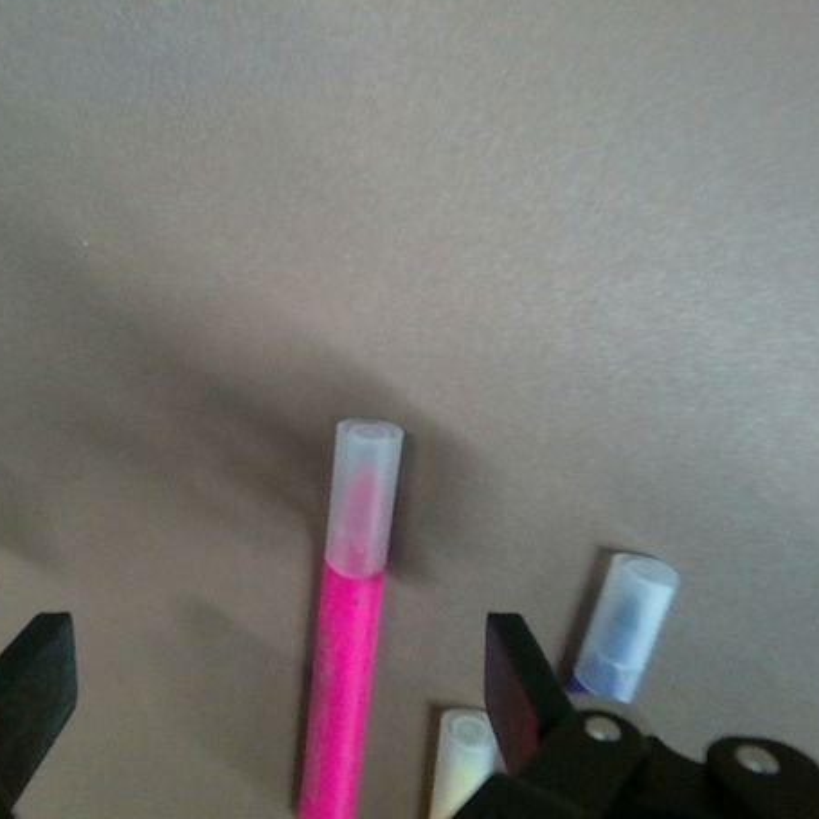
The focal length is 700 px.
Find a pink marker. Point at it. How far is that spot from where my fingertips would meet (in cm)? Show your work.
Where the fingertips would meet: pixel (281, 658), depth ≈ 16.4 cm
Pink marker: pixel (366, 463), depth ≈ 16.0 cm
Forward = object depth - fingertip depth = 16.0 - 16.4 = -0.4 cm
Right of the fingertips ≈ 2.0 cm
Down from the fingertips ≈ -4.7 cm
Distance = sqrt(forward^2 + right^2 + down^2) = sqrt((-0.4)^2 + 2.0^2 + (-4.7)^2) = 5.1 cm
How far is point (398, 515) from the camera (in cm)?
17.2
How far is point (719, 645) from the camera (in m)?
0.177
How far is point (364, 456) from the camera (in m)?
0.160
